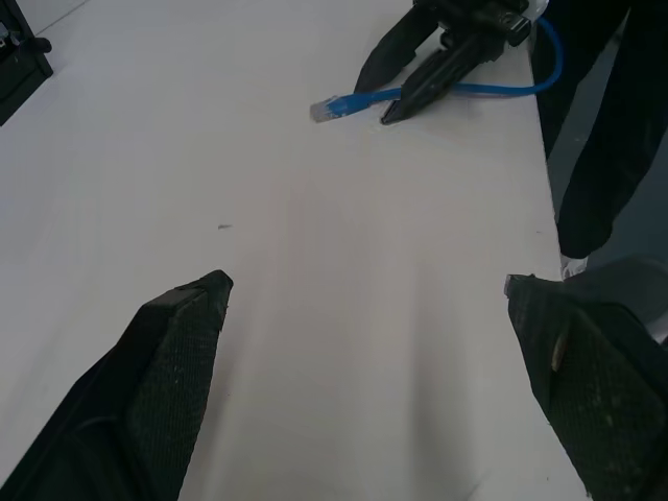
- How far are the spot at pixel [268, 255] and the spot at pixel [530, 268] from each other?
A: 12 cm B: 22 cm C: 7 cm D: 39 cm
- A: 12 cm
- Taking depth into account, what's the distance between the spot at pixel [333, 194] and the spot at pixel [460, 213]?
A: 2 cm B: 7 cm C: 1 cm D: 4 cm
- B: 7 cm
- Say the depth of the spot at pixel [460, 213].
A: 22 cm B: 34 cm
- A: 22 cm
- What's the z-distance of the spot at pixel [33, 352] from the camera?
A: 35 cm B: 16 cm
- B: 16 cm
